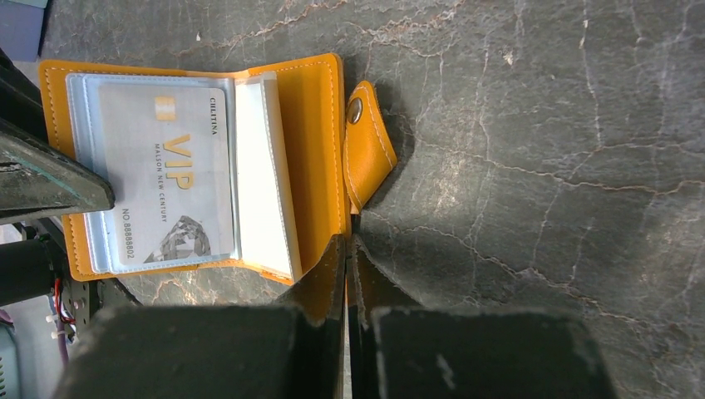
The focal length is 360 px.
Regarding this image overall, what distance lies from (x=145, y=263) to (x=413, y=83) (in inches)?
5.79

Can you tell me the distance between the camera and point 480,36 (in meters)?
0.113

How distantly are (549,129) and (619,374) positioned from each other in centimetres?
7.4

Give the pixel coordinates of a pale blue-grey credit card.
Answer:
(162, 175)

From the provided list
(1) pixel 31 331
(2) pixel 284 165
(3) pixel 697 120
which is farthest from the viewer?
(1) pixel 31 331

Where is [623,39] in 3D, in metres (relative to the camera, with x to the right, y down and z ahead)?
(0.071, -0.042, 0.093)

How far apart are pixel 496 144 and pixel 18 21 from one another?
1.432 ft

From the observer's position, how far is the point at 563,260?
0.108 metres

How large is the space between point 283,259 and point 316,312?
9.2 centimetres

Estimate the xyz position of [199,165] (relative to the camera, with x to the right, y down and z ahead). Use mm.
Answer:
(-72, -17, 171)

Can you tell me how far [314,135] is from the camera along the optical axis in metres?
0.148

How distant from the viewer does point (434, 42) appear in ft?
0.400

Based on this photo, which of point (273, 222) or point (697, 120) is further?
point (273, 222)

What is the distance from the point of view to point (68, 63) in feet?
0.504

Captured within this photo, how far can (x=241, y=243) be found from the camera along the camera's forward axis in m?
0.186

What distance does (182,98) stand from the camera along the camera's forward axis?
164mm

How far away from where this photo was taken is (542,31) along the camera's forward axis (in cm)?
10.3

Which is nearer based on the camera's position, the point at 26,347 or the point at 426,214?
the point at 426,214
